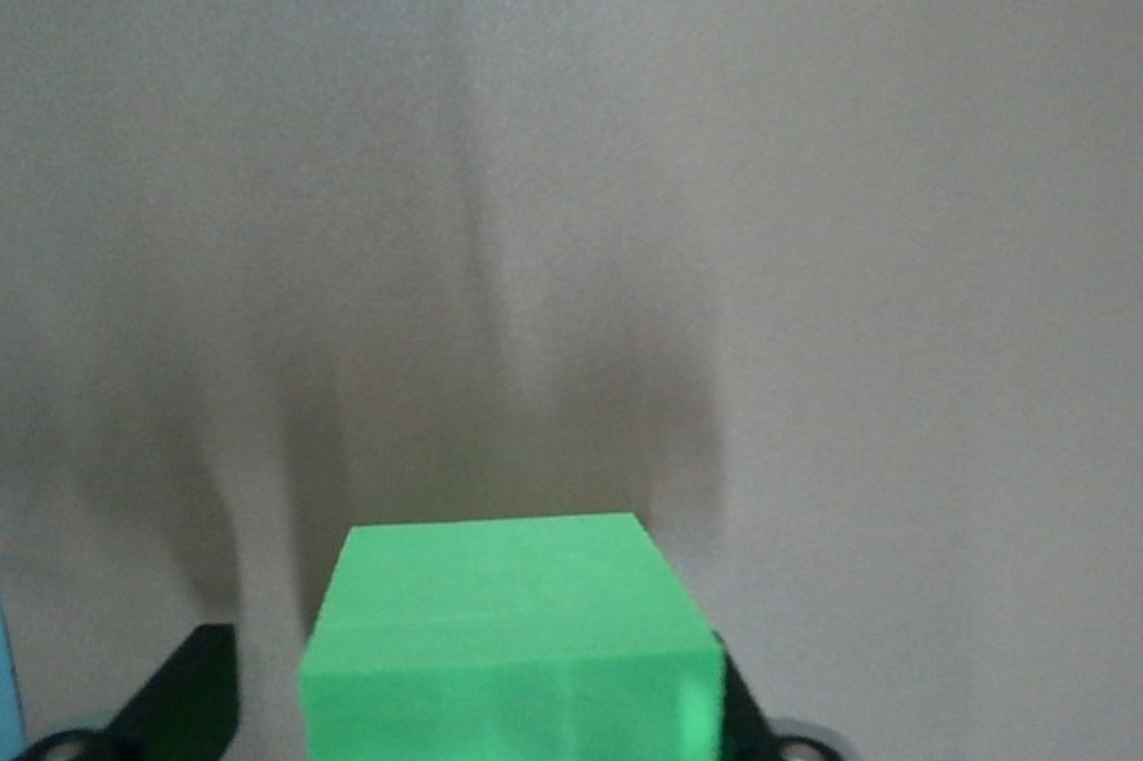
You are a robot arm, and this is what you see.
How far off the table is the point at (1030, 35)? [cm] It's 0.0 centimeters up.
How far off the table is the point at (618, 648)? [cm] Its height is 5.7 centimeters.
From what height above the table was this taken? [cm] The camera is at 15.8 centimeters.
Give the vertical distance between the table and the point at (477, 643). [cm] Its height is 5.4 centimeters.
